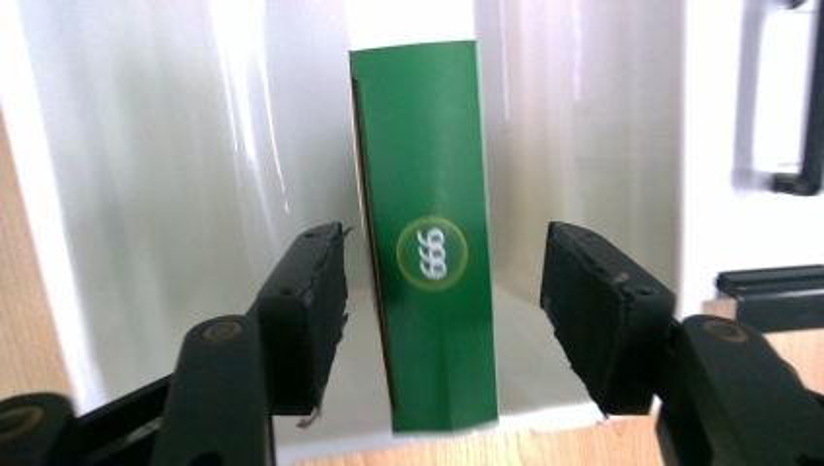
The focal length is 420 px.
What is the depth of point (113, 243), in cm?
13.2
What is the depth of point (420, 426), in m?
0.10
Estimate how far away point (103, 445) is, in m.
0.06
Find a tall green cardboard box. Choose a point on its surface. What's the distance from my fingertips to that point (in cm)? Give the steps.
Where the fingertips would meet: at (444, 257), depth ≈ 11.2 cm
Tall green cardboard box: at (416, 66), depth ≈ 9.0 cm
Forward = object depth - fingertip depth = 9.0 - 11.2 = -2.2 cm
Right of the fingertips ≈ -0.8 cm
Down from the fingertips ≈ -4.2 cm
Total distance = sqrt(forward^2 + right^2 + down^2) = sqrt((-2.2)^2 + (-0.8)^2 + (-4.2)^2) = 4.8 cm
